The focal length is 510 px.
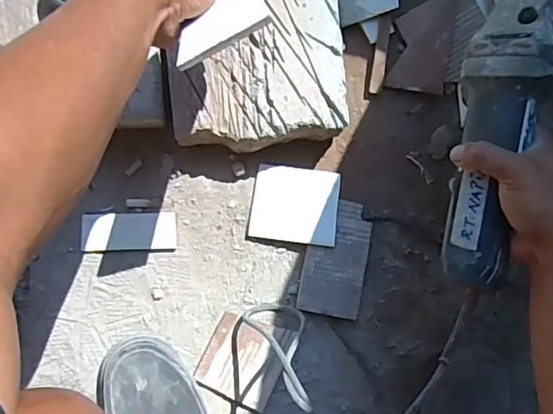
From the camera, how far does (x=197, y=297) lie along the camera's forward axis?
0.61m

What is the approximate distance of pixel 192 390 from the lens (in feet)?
1.83

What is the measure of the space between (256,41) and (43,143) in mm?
351

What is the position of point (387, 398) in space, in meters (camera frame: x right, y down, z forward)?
(0.137, 0.236, 0.622)

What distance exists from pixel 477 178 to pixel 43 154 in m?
0.33

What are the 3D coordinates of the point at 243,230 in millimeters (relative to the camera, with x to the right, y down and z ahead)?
(-41, 29, 627)

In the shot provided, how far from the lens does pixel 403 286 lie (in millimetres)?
645

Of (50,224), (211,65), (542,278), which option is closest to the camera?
(50,224)

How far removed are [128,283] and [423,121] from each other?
0.42 m

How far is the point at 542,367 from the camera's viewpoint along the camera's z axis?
1.180ft

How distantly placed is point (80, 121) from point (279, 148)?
35.4 cm

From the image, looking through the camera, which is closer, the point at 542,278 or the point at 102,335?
the point at 542,278

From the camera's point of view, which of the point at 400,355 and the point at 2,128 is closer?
the point at 2,128

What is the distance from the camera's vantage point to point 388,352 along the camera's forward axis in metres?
0.63

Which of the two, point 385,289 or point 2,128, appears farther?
point 385,289

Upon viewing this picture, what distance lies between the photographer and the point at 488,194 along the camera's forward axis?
41.7cm

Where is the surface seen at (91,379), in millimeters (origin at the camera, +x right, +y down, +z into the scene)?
(-213, 199, 595)

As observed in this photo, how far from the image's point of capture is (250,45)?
570 millimetres

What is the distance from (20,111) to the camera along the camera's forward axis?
26.1 centimetres

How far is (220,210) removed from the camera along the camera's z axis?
62.9cm

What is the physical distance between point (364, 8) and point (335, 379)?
1.528 ft

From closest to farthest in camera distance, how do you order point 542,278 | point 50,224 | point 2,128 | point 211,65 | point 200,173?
1. point 2,128
2. point 50,224
3. point 542,278
4. point 211,65
5. point 200,173

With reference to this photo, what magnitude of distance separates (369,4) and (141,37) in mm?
378
